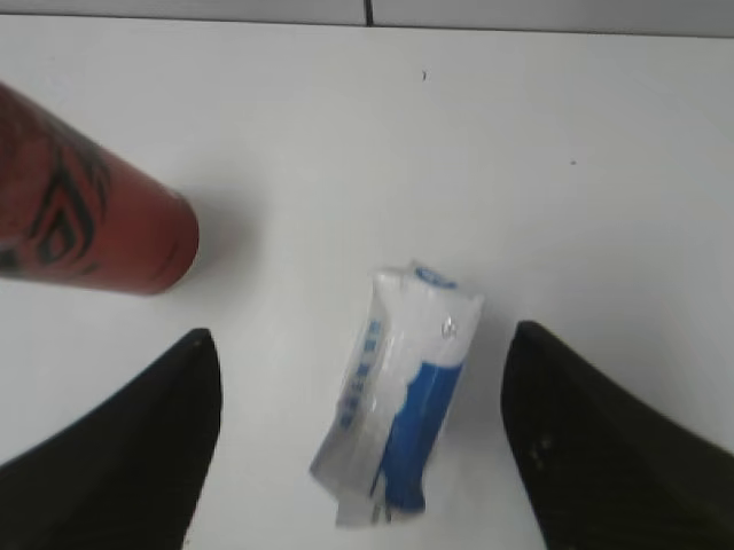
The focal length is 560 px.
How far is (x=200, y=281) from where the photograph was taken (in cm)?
27.6

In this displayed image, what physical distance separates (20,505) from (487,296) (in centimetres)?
21.8

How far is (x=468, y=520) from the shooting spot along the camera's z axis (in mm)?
245

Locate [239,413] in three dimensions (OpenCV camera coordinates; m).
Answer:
(-0.061, 0.074, 0.264)

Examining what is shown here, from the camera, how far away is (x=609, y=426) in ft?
0.264

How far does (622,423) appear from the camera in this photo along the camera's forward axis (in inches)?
3.21

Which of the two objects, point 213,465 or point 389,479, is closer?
point 389,479

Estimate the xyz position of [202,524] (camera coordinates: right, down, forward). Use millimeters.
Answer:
(-76, 123, 259)

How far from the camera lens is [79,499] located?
63 millimetres

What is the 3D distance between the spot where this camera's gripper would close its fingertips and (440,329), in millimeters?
31

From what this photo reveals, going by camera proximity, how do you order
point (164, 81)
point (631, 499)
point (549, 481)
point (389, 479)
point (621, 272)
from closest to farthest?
point (631, 499) → point (549, 481) → point (389, 479) → point (621, 272) → point (164, 81)

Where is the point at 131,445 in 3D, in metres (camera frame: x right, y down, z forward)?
(-0.032, 0.026, 0.077)

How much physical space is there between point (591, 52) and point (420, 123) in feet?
0.286

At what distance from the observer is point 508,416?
0.382 feet

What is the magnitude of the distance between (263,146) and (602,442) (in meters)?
0.234

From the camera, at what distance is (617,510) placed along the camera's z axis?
0.074 meters

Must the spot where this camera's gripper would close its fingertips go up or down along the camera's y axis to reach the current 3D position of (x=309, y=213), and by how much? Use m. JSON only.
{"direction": "up", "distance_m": 0.045}

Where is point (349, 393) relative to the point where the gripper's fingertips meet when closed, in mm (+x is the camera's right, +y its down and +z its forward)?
(-4, 12, 30)

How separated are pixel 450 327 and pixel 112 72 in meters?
0.246

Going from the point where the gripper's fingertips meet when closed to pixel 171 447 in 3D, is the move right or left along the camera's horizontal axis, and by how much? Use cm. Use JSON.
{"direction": "left", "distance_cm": 3.1}

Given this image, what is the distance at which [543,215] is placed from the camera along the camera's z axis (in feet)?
0.856

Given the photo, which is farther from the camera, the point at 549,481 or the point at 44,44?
the point at 44,44

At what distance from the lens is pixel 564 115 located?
0.267 m

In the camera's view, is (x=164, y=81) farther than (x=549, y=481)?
Yes

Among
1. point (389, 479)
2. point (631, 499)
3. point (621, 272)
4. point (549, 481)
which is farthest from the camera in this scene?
point (621, 272)

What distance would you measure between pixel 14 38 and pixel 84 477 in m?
0.324
